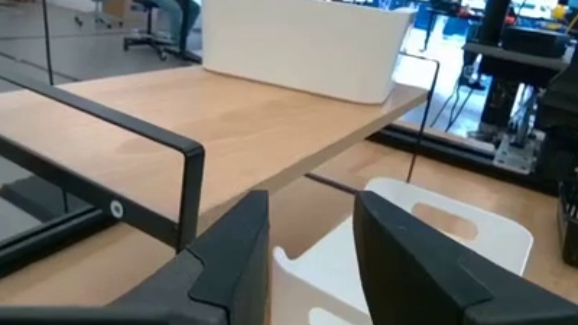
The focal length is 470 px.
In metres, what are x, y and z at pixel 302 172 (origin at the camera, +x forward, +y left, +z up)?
(0.275, -0.008, -0.005)

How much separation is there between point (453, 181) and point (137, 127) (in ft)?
1.92

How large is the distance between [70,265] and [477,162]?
0.59 metres

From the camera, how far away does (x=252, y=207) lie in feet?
0.31

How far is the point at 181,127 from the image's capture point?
289 millimetres

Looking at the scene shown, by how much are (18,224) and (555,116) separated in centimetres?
191.3

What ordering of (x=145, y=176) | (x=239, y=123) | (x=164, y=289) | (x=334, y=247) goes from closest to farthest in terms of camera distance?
(x=164, y=289), (x=145, y=176), (x=239, y=123), (x=334, y=247)

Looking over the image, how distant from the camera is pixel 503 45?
110.7cm

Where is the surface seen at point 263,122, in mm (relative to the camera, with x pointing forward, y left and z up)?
(324, 18, 28)

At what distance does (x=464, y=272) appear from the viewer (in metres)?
0.07

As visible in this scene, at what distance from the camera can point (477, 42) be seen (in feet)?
3.75

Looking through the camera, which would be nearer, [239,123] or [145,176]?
[145,176]

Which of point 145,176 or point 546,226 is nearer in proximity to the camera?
point 145,176

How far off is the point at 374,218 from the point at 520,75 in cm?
112.0

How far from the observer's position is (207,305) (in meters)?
0.06

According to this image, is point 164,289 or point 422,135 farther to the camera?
point 422,135

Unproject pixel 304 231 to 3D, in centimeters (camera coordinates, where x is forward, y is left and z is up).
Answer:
(49.4, -1.5, -7.1)

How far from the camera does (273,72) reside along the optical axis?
1.421 feet

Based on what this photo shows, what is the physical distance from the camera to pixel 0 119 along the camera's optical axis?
256mm

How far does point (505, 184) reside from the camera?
2.319 ft

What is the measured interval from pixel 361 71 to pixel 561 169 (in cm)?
43.4

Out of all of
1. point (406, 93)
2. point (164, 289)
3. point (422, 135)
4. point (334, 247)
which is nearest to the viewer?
point (164, 289)

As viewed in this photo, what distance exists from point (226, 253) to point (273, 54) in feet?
1.22
